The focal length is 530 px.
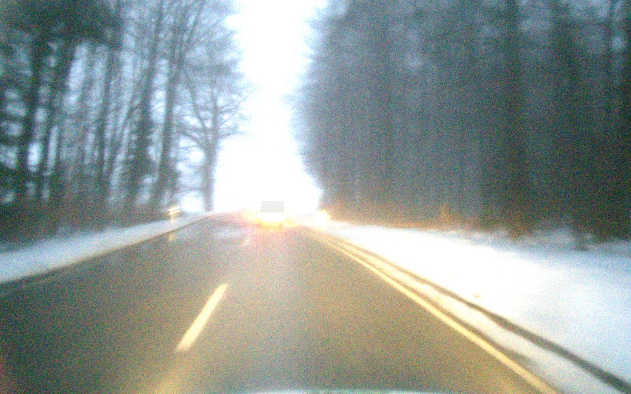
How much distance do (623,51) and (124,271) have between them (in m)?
12.1

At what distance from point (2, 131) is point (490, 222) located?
1731 centimetres

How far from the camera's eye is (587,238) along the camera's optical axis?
14980 mm

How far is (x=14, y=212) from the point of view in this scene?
16.6 m

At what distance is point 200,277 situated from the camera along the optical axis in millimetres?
10231

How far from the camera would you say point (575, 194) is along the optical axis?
1357 cm

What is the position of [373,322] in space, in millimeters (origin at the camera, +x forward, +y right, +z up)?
(6903, 687, -1597)

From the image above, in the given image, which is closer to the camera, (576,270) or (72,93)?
(576,270)

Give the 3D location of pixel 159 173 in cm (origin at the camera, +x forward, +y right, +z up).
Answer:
(4263, -1291, 158)

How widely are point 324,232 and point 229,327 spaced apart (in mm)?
20357

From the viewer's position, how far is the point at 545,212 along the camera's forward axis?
18.6m

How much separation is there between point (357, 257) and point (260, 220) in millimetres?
15771

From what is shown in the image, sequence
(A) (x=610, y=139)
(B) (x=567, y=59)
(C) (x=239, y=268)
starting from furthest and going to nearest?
(B) (x=567, y=59) → (A) (x=610, y=139) → (C) (x=239, y=268)

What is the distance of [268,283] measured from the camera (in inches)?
385

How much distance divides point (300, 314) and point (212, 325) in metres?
1.24

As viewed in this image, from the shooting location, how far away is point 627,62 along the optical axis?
48.0ft

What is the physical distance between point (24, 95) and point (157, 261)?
31.7 feet

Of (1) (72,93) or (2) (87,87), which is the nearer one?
(1) (72,93)

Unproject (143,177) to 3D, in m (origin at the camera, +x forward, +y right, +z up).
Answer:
(38.21, -12.76, 1.16)

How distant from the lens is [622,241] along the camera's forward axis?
13.8m

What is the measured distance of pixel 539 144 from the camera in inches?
667

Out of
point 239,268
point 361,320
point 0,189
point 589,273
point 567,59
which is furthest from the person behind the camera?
point 0,189

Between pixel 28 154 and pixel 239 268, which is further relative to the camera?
pixel 28 154
